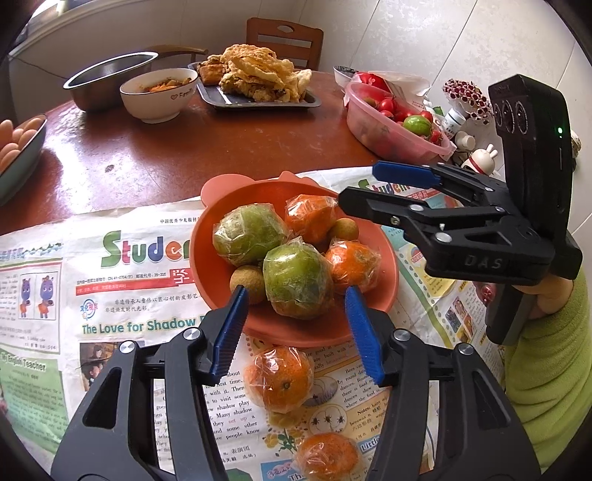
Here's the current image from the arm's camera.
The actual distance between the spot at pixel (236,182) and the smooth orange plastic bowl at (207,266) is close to 7.6 centimetres.
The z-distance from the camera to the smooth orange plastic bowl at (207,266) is 13.9 centimetres.
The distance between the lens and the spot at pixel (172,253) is 15.3 centimetres.
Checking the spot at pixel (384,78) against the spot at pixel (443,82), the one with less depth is the spot at pixel (384,78).
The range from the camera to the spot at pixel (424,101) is 45.4 centimetres.
